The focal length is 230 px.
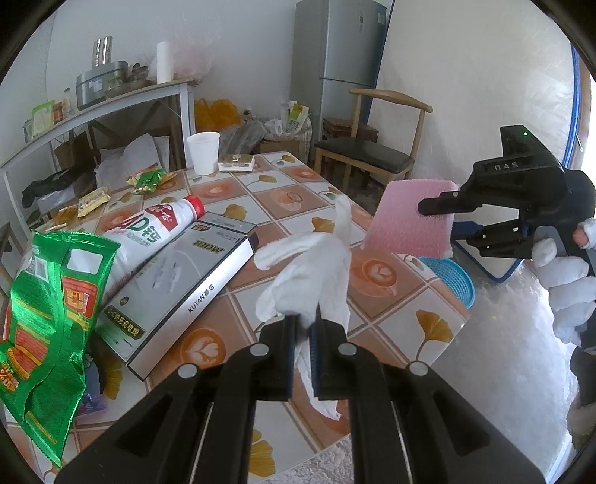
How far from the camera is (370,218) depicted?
344 mm

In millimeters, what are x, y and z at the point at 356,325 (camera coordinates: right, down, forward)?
(53, 68, 193)

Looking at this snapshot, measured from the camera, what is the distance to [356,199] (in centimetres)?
131.0

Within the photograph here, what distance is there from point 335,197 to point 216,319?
0.950 feet

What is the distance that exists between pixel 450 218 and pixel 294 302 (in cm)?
15.6

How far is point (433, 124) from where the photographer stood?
102.8 centimetres

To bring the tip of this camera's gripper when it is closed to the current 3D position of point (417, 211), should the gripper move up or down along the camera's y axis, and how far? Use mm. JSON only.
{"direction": "up", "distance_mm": 69}

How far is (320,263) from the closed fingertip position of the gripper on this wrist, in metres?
0.030

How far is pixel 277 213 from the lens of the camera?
335 millimetres

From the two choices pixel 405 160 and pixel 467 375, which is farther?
pixel 405 160

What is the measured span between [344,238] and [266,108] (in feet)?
7.143

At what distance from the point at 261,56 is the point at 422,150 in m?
1.615

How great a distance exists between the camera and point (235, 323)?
190 mm

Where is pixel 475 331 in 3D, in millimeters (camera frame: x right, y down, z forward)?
(664, 307, 621)

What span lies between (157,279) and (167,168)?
54.83 inches

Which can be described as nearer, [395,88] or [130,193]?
[130,193]

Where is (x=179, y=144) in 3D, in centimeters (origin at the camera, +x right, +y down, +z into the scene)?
(-82.4, -73.5, 132.0)

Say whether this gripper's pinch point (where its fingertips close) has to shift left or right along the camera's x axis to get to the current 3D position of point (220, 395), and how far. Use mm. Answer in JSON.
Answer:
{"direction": "left", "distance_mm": 22}

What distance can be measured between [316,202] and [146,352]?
1.041 feet

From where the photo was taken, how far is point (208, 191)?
0.391 meters

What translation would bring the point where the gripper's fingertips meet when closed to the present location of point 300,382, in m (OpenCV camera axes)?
(0.002, 0.065, 0.020)

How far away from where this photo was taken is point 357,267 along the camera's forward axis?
251 mm

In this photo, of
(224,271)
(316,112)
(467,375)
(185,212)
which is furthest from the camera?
(316,112)

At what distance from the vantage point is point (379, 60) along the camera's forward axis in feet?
4.064

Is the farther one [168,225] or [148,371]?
[168,225]

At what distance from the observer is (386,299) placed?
0.708 ft

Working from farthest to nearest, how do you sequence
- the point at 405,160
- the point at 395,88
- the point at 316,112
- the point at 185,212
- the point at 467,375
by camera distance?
the point at 316,112
the point at 395,88
the point at 405,160
the point at 467,375
the point at 185,212
